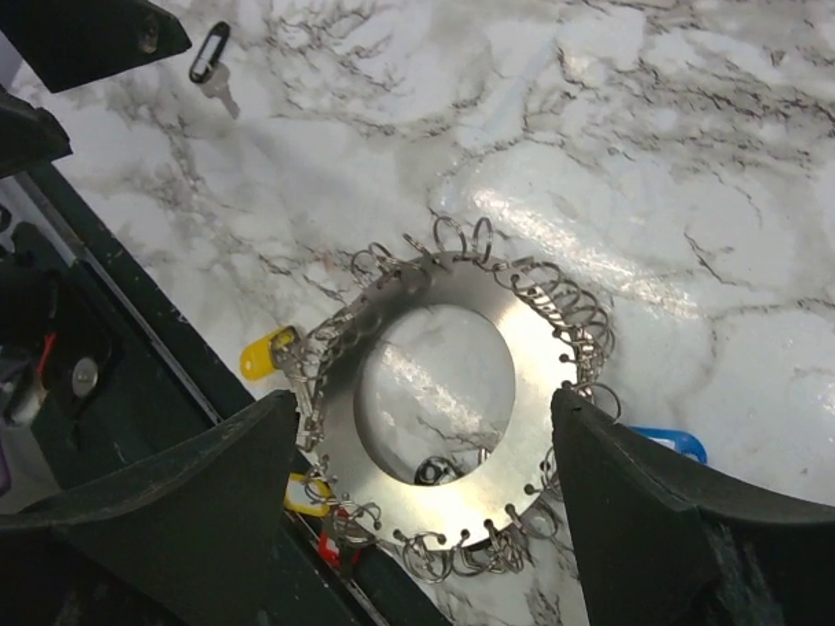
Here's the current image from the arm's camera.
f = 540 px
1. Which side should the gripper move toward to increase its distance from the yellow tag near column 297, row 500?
right
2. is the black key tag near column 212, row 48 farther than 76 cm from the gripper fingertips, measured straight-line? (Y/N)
N.
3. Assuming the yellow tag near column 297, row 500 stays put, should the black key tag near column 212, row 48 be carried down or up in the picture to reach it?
down
